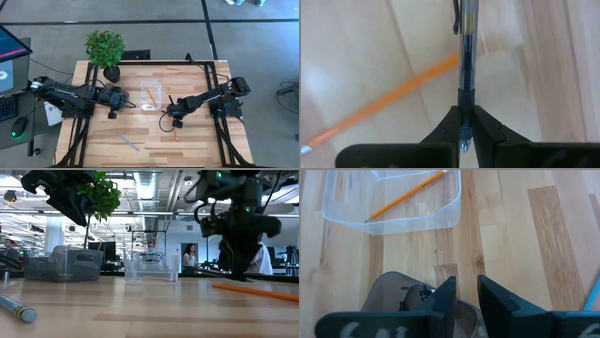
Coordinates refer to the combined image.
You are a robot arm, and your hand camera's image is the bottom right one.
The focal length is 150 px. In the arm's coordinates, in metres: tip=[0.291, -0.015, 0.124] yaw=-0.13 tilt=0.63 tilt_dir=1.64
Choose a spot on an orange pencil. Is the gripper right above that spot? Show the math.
Orange pencil: at (405, 196)
Where the gripper would land: (470, 290)
Gap right in the image ~ -0.117 m
Gap up in the image ~ 0.174 m
Image right, in the arm's axes = (cos(yaw), sin(yaw)) = (cos(-0.13), sin(-0.13)) = (0.992, -0.130)
Image up, in the arm's axes = (-sin(yaw), cos(yaw)) = (0.130, 0.992)
Move = gap right * image right + gap up * image up = -0.117 * (0.992, -0.130) + 0.174 * (0.130, 0.992) = (-0.093, 0.188) m
New position = tip + move = (0.291, -0.015) + (-0.093, 0.188) = (0.198, 0.173) m
Length of the move = sqrt((-0.093)**2 + 0.188**2) = 0.210 m
Lined up (within 0.02 m)? 0.210 >= 0.02, so no
